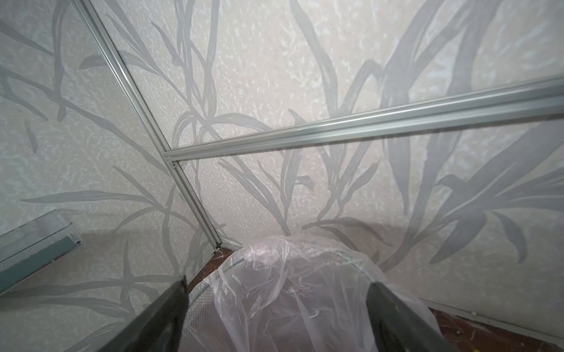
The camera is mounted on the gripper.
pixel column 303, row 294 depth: 28.7 cm
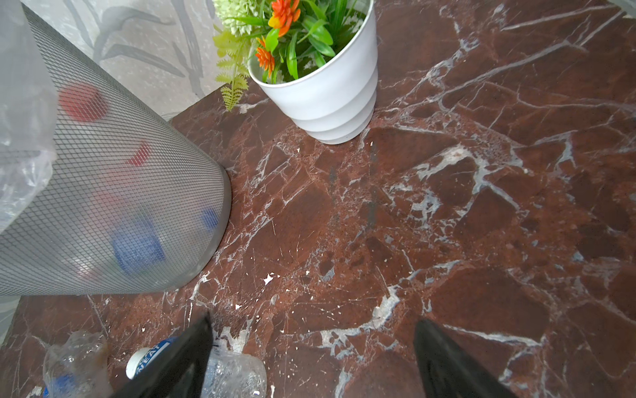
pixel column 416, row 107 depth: 26.2 cm
